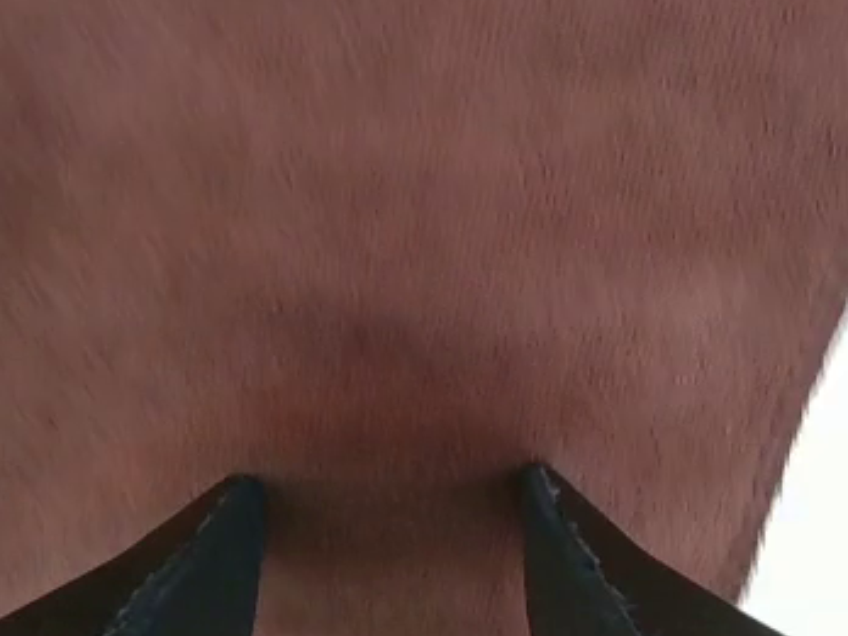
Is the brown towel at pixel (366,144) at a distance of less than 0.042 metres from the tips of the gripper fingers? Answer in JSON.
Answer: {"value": false}
